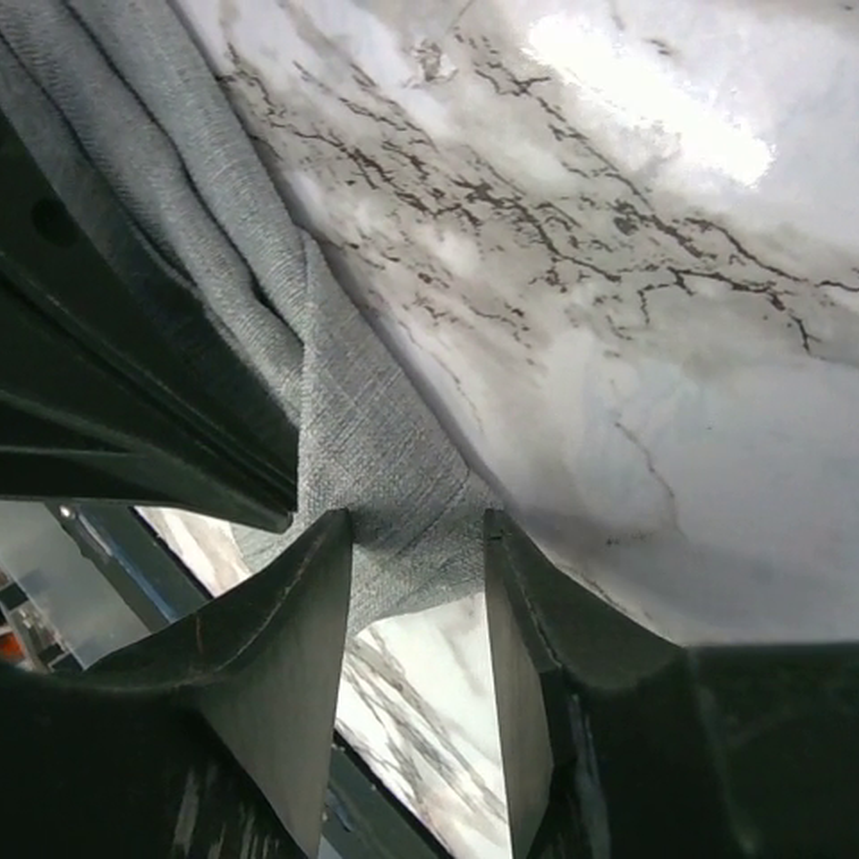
the cloth @ <104, 85> horizontal side vs hand = Left.
gripper advance to level with the cloth @ <104, 85> = 8.0 cm.
